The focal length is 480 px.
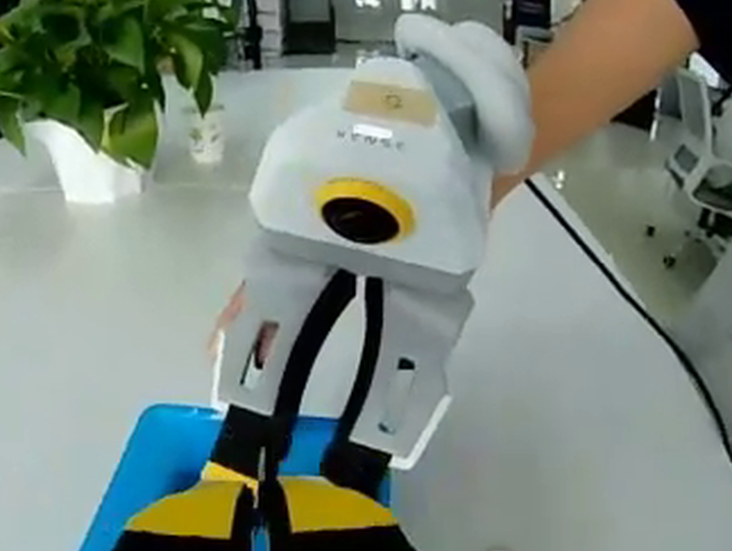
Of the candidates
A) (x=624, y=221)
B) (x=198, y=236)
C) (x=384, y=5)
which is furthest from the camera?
(x=384, y=5)

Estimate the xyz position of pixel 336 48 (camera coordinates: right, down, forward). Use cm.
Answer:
(-26.0, -279.3, 547.0)

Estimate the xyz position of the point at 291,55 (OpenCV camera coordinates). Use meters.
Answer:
(-0.838, -2.762, 5.523)

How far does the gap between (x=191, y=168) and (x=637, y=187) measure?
322.8 centimetres

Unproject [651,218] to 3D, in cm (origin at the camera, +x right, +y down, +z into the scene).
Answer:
(176.2, -31.9, 252.4)

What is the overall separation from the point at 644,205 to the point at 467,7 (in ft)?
12.63

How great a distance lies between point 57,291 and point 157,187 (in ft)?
0.86

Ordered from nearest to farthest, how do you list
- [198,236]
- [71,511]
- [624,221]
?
[71,511] < [198,236] < [624,221]

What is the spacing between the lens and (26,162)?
2.397ft

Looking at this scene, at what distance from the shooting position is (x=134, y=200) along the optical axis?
56.3 cm

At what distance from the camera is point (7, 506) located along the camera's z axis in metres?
0.19

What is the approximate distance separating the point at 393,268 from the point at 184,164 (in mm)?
618

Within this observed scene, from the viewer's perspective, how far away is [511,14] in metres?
5.27

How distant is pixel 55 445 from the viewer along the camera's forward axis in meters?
0.24

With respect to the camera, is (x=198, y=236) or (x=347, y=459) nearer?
(x=347, y=459)

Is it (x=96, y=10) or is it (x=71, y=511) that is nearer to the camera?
(x=71, y=511)

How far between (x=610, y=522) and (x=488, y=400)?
119 mm

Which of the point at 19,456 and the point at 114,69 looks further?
the point at 114,69

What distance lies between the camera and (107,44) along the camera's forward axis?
387mm

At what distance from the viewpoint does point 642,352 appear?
13.69 inches

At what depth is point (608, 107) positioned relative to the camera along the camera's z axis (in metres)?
0.23

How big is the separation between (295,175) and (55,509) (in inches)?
9.02

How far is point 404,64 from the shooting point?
5.36 inches
